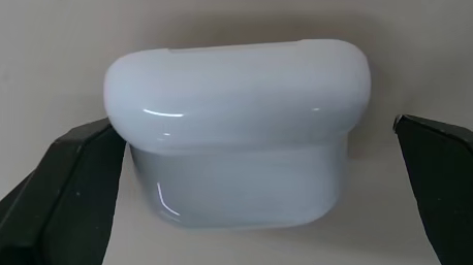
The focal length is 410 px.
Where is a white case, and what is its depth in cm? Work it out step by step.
Location: (237, 132)
Edges: (128, 143), (351, 130)
Size in pixels = sqrt((351 - 128)^2 + (143 - 130)^2) = 223 px
True size ≈ 4.4 cm
Depth = focal length * true size / size in pixels = 410 * 4.4 / 223 = 8.1 cm
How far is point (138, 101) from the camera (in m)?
0.075
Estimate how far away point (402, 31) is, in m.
0.089
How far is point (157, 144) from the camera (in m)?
0.079
